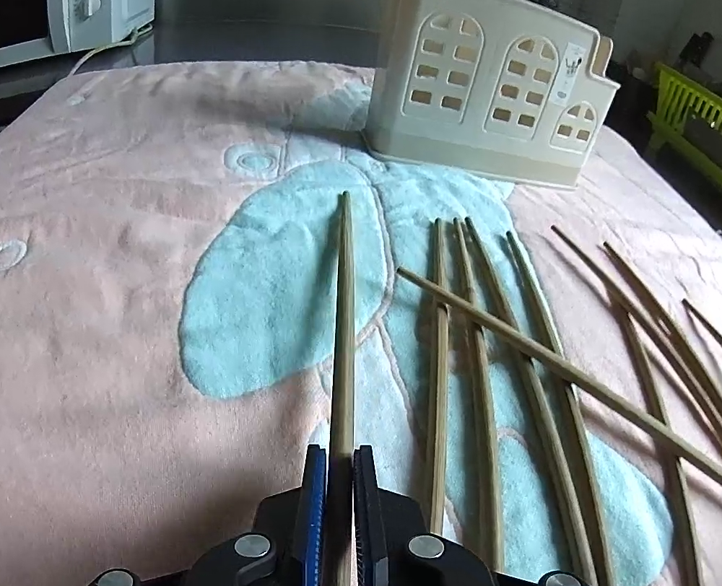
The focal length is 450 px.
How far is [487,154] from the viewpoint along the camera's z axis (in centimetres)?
32.4

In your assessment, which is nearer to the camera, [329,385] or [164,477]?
[164,477]

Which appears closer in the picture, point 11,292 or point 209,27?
point 11,292

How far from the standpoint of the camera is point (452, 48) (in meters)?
0.265

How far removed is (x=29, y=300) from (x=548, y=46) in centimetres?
35.1

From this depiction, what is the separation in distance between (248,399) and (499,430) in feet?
0.322

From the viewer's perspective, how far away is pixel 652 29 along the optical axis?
0.875 m

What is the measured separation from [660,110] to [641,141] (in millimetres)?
86

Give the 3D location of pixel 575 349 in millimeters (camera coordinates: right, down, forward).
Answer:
(110, 26, 209)

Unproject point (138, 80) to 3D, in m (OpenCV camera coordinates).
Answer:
(-0.239, -0.243, 0.409)

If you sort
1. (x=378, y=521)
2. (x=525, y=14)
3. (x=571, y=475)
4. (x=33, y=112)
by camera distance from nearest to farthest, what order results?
(x=378, y=521)
(x=571, y=475)
(x=525, y=14)
(x=33, y=112)

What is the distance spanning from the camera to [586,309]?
0.235m

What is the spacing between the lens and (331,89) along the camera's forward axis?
438mm

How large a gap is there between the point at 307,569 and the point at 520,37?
321mm

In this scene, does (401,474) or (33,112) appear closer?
(401,474)

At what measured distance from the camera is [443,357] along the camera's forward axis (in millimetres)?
182

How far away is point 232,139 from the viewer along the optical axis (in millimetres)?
307

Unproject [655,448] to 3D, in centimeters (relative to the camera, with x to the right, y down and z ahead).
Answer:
(14.3, 6.9, 17.0)

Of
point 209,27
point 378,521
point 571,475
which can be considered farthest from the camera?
point 209,27

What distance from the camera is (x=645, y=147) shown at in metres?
0.721

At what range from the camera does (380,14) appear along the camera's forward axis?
37.01 inches

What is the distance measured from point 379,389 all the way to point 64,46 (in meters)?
0.769

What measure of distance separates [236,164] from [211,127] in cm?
7.0
